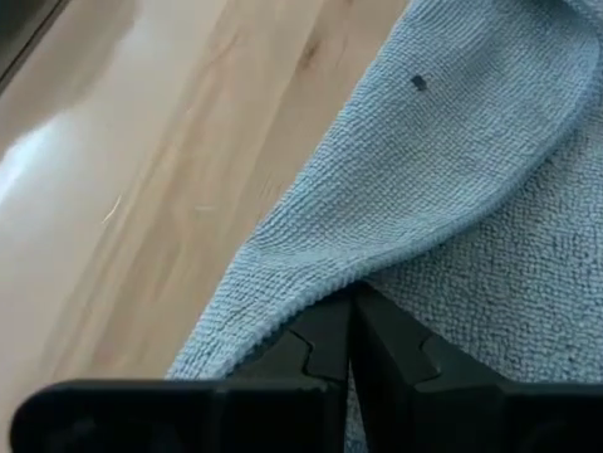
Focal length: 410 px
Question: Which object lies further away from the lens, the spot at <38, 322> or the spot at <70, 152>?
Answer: The spot at <70, 152>

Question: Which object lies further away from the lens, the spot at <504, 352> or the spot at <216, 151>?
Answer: The spot at <216, 151>

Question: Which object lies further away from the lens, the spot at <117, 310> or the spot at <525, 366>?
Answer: The spot at <117, 310>

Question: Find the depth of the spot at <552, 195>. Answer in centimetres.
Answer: About 12.5 centimeters

